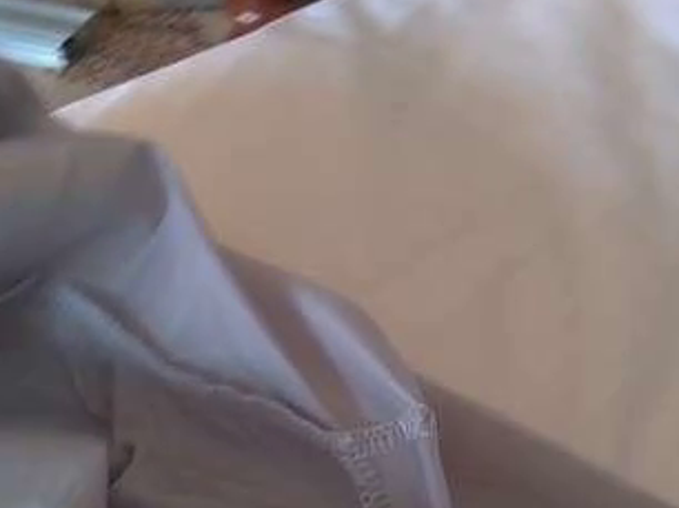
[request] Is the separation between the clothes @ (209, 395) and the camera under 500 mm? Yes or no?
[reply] Yes.
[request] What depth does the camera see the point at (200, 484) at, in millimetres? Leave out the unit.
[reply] 244
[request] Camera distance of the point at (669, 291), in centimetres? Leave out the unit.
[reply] 35.4
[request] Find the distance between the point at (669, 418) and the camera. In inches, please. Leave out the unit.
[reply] 12.1
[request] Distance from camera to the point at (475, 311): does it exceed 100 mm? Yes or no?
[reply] Yes.
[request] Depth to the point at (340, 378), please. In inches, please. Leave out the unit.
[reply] 9.7
